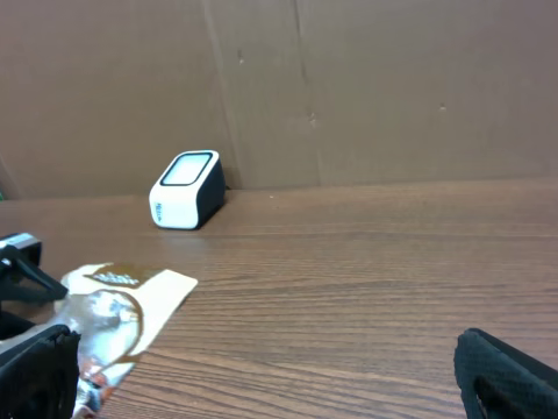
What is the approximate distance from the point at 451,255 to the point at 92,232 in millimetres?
561

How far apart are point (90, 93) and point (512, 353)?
0.80 m

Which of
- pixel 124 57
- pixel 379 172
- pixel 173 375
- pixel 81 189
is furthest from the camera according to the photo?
pixel 81 189

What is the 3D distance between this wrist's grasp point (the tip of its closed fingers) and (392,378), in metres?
0.24

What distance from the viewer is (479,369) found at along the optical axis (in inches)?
3.33

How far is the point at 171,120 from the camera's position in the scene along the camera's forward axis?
685 mm

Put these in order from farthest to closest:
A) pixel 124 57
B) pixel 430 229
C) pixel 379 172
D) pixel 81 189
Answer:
pixel 81 189, pixel 124 57, pixel 379 172, pixel 430 229

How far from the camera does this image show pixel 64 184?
2.796ft

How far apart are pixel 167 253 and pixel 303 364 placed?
0.29 m

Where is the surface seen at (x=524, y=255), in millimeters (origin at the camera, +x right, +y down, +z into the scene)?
(258, 48, 395)

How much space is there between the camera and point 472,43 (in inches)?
19.46

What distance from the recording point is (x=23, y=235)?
16.81 inches

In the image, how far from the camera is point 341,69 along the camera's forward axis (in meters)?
0.56

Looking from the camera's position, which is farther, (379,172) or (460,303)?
(379,172)

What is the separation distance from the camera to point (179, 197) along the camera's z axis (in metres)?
0.57

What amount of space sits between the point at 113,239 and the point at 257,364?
1.246 feet

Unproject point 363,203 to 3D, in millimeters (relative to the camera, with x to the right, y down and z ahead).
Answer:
(126, -10, 567)

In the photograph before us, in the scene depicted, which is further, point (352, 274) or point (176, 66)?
point (176, 66)

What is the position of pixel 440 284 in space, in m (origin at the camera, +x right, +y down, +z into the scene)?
(0.161, 0.075, 0.379)

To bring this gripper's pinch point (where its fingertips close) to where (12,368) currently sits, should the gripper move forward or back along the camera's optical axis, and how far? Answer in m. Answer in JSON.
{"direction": "back", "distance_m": 0.024}

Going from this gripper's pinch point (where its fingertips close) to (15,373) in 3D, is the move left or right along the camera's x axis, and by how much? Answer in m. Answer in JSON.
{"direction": "left", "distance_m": 0.050}

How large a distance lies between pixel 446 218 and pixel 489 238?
64 millimetres

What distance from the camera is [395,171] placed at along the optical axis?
605 millimetres

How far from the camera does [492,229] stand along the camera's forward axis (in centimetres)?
44.7

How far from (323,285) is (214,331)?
0.12 meters

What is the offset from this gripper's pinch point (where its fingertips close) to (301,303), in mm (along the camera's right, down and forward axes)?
(24, 62, 294)

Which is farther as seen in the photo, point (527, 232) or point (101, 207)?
point (101, 207)
